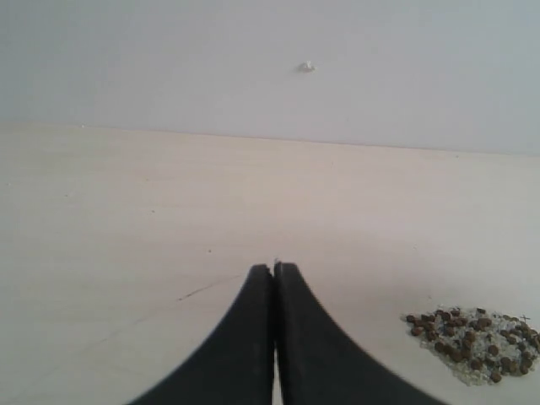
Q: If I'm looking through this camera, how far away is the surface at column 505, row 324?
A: 39.0 cm
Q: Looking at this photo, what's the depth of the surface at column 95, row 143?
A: 61.4 cm
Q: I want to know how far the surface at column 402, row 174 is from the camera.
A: 64.0 cm
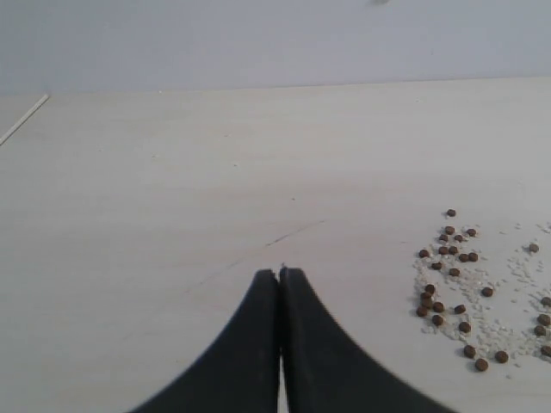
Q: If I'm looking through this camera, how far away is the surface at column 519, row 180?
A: 44.6 cm
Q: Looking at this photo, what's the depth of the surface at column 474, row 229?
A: 38.8 cm
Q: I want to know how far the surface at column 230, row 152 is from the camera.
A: 51.9 cm
